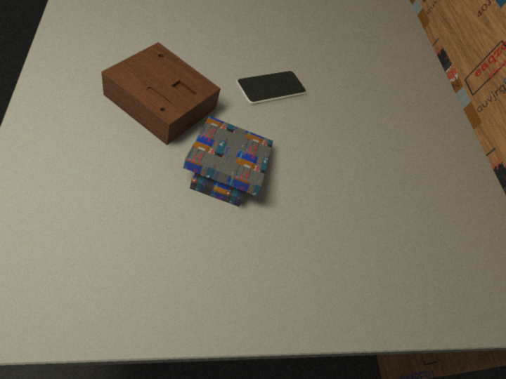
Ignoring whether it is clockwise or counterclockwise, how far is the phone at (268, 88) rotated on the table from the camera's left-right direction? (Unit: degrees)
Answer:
28 deg
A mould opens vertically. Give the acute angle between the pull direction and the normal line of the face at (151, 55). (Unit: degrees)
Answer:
0 deg
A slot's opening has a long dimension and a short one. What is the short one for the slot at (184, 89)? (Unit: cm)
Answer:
2.2 centimetres
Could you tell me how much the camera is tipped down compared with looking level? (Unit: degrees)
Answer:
54 deg
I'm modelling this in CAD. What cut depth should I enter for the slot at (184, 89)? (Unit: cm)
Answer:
0.8 centimetres
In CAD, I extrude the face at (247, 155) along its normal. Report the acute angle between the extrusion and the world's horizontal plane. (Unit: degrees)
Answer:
76 deg
